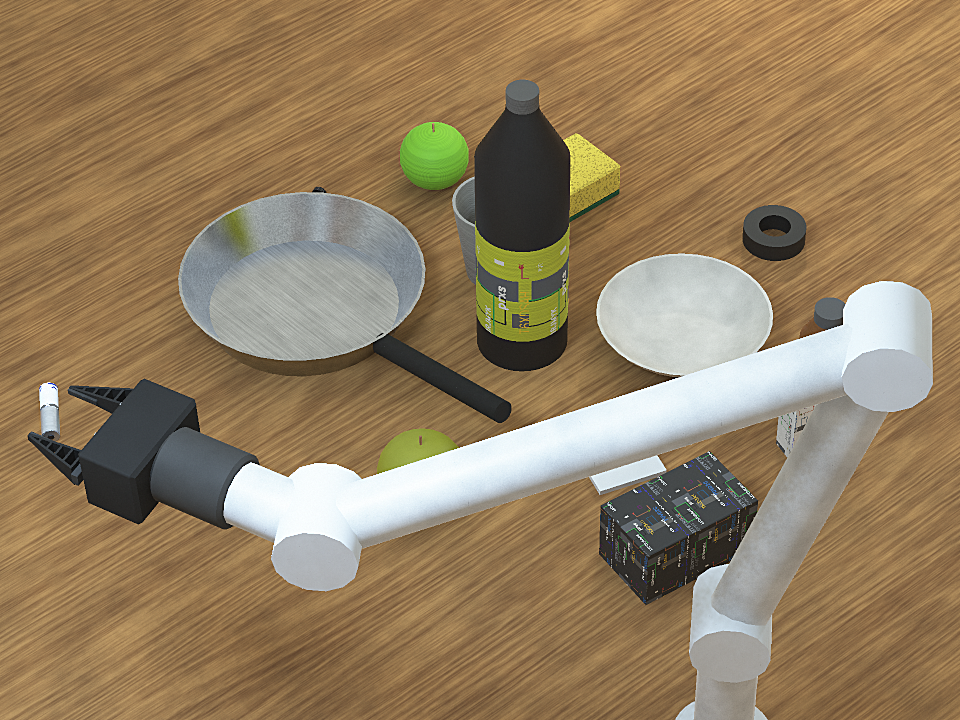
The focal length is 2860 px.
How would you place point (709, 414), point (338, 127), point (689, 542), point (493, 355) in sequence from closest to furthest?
point (709, 414) < point (689, 542) < point (493, 355) < point (338, 127)

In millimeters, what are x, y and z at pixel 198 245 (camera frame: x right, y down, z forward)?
(-277, -113, 2815)

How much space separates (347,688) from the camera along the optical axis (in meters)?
2.471

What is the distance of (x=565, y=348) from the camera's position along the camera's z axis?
9.072 ft

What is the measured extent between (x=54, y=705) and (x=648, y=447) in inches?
26.41

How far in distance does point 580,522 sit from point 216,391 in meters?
0.383

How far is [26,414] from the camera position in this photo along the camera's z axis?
270.9cm

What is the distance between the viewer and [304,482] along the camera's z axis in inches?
82.94

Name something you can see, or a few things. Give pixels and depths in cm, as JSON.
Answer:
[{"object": "battery", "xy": [49, 411], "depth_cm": 219.0}, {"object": "bottle", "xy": [522, 236], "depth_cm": 262.1}]

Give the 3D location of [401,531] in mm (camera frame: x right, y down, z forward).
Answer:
(-57, 125, 2093)

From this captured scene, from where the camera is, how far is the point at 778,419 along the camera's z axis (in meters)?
2.649

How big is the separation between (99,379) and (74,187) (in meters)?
0.284

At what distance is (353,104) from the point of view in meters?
3.031

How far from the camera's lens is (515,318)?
269.5 centimetres

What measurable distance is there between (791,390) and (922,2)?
120.7cm

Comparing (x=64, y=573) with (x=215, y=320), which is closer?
(x=64, y=573)

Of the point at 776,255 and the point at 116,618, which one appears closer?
the point at 116,618

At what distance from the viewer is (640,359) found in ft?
8.986
